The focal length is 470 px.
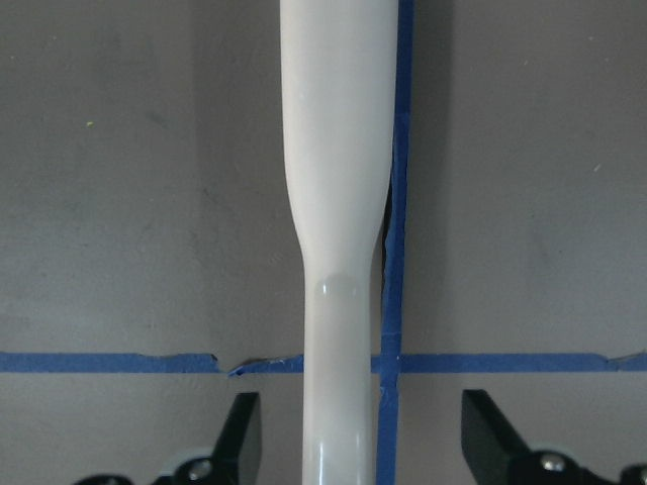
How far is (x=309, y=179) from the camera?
15.8 cm

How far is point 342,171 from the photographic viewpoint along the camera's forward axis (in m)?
0.157

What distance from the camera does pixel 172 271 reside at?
0.218m

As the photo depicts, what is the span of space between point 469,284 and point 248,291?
0.105m

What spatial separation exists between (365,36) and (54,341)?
19.5cm

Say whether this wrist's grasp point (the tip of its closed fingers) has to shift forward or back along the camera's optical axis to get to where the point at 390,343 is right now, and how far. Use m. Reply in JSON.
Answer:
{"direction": "forward", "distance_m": 0.066}

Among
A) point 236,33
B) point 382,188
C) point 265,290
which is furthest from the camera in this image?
point 265,290

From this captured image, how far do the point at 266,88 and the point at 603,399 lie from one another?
0.733ft

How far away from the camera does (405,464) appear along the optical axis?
0.784ft

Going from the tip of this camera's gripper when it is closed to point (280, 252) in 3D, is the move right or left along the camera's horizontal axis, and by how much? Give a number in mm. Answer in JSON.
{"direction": "left", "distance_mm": 33}

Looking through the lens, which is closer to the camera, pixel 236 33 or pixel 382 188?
pixel 382 188

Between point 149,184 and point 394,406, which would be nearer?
point 149,184

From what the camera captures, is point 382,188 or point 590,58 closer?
point 382,188

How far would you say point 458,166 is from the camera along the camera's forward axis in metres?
0.213

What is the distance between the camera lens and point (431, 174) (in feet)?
0.699

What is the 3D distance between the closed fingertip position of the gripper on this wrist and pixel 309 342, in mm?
29

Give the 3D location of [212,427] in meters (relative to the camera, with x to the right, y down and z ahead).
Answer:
(-0.056, 0.091, 0.233)

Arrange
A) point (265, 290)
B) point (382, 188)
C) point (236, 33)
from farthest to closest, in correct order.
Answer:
point (265, 290) → point (236, 33) → point (382, 188)

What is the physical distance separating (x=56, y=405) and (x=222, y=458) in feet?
0.525

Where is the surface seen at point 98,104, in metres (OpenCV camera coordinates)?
(-0.099, -0.061, 0.204)

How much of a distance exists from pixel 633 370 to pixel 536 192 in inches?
4.14

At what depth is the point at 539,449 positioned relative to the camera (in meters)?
0.240

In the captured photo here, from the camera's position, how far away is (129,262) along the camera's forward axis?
21.7 cm

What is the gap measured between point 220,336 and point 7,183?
11.8cm

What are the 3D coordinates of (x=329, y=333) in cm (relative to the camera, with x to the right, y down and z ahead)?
(0.1, 3.1, 16.2)

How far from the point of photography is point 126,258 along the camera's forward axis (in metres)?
0.217

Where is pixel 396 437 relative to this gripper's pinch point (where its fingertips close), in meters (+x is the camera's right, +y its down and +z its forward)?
(0.024, 0.039, 0.075)
